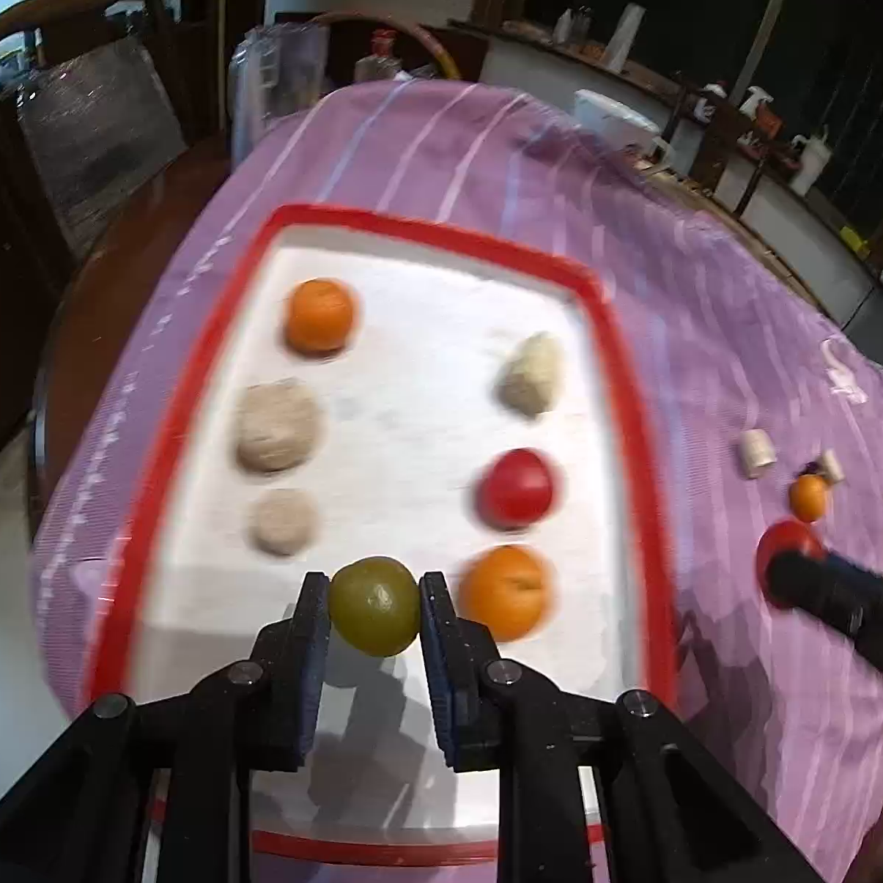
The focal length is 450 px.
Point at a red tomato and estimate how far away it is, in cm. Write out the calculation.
Position in the image: (516, 492)
Opposite edges: (491, 466), (542, 517)
Span in the image = sqrt((542 - 491)^2 + (517 - 466)^2) = 72 px
True span: about 2.9 cm
Distance = focal length * true span / span in the image = 450 * 2.9 / 72 = 18.1 cm
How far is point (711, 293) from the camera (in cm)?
32.8
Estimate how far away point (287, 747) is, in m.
0.065
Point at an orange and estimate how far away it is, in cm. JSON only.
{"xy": [505, 591], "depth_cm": 14.4}
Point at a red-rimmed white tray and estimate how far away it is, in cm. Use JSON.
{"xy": [415, 420], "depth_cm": 20.5}
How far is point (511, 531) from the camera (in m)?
0.185
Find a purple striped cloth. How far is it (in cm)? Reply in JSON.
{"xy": [728, 353], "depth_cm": 27.8}
